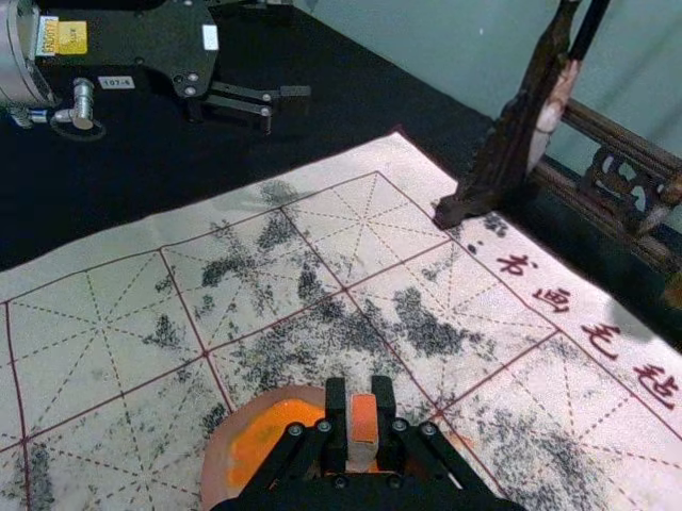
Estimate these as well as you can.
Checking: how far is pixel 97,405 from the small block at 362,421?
The distance is about 16.6 cm.
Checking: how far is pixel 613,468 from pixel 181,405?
The distance is about 22.8 cm.
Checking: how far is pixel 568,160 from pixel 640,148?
The distance is about 16.8 cm.
